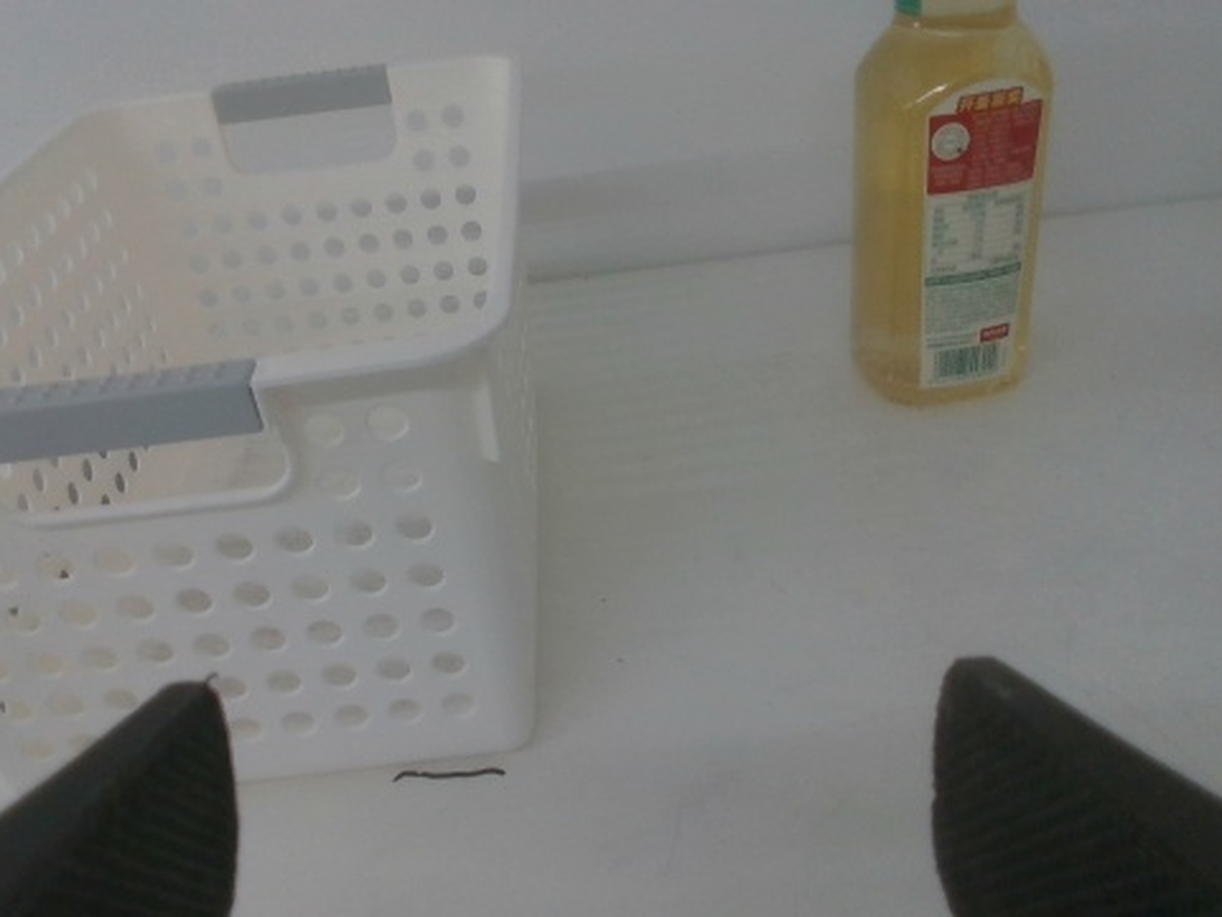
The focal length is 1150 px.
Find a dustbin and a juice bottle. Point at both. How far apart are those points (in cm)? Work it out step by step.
Dustbin: at (344, 485), depth ~ 26.3 cm
Juice bottle: at (955, 220), depth ~ 40.8 cm
Gap in the image plane ~ 20.9 cm
Depth gap = 40.8 - 26.3 = 14.5 cm
Straight-line distance = sqrt(gap in the image plane**2 + depth gap**2) = sqrt(20.9**2 + 14.5**2) = 25.4 cm
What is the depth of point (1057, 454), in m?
0.432
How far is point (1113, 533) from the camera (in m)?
0.387
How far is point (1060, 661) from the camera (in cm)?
34.1
